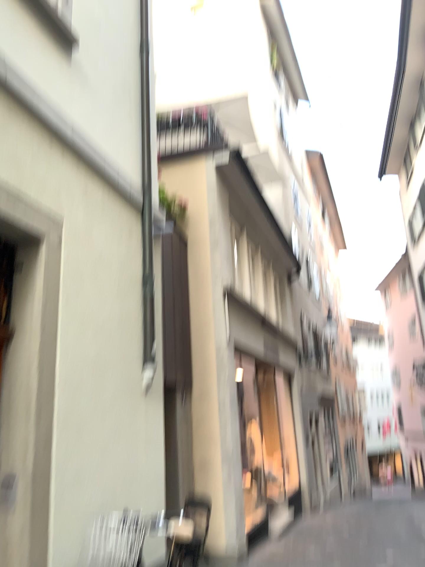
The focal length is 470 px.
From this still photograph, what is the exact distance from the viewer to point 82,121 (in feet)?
12.7

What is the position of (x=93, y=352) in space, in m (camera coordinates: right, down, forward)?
(-0.90, 0.52, 3.53)

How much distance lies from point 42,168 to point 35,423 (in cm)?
166

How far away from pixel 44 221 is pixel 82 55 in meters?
1.76

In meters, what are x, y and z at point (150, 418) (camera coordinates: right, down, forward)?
(-0.58, 1.25, 4.36)

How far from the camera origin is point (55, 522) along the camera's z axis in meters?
2.82

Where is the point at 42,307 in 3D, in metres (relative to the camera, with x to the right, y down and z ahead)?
(-1.11, 0.17, 3.08)

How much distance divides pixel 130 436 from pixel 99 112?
282 centimetres

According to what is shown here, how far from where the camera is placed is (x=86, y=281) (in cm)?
359

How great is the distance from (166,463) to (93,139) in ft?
9.77

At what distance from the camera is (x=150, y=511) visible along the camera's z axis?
4066mm

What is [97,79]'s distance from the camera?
4.25 metres

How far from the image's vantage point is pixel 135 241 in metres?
4.64

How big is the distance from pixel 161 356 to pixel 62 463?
179cm

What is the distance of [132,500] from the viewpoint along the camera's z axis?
380 cm

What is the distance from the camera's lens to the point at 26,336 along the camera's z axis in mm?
3012

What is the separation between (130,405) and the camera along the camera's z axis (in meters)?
4.01
